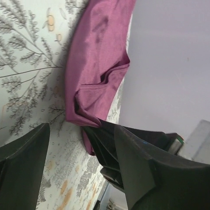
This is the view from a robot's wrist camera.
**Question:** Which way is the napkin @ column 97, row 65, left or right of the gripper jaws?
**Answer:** Looks like right.

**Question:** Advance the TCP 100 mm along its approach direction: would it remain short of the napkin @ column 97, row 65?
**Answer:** yes

